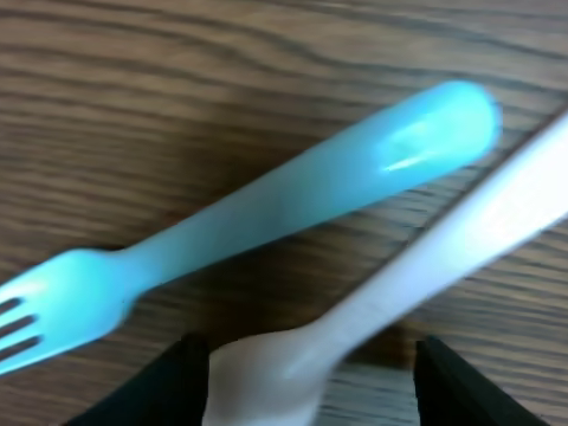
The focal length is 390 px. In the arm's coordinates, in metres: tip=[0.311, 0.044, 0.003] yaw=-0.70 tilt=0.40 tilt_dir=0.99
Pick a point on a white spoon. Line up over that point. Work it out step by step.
White spoon: pixel (272, 367)
Going straight down, the gripper lands at: (313, 335)
Offset right in the image ≈ -0.011 m
Offset up in the image ≈ -0.009 m
Image right, in the arm's axes = (cos(yaw), sin(yaw)) = (cos(-0.70), sin(-0.70)) = (0.765, -0.644)
Image up, in the arm's axes = (-sin(yaw), cos(yaw)) = (0.644, 0.765)
Move = offset right × image right + offset up × image up = -0.011 × (0.765, -0.644) + (-0.009) × (0.644, 0.765) = (-0.014, 0.000) m
Goal = tip + move = (0.311, 0.044) + (-0.014, 0.000) = (0.297, 0.044) m
Length of the move = √((-0.014)² + 0.000²) = 0.014 m
Already lined up (within 0.02 m)? 0.014 < 0.02, so yes
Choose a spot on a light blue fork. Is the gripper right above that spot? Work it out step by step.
Light blue fork: pixel (423, 137)
Going straight down, the gripper lands at: (313, 335)
Offset right in the image ≈ 0.026 m
Offset up in the image ≈ 0.052 m
Image right, in the arm's axes = (cos(yaw), sin(yaw)) = (cos(-0.70), sin(-0.70)) = (0.765, -0.644)
Image up, in the arm's axes = (-sin(yaw), cos(yaw)) = (0.644, 0.765)
Move = offset right × image right + offset up × image up = 0.026 × (0.765, -0.644) + 0.052 × (0.644, 0.765) = (0.053, 0.023) m
Goal = tip + move = (0.311, 0.044) + (0.053, 0.023) = (0.364, 0.067) m
Length of the move = √(0.053² + 0.023²) = 0.058 m
Lined up (within 0.02 m)? 0.058 ≥ 0.02, so no
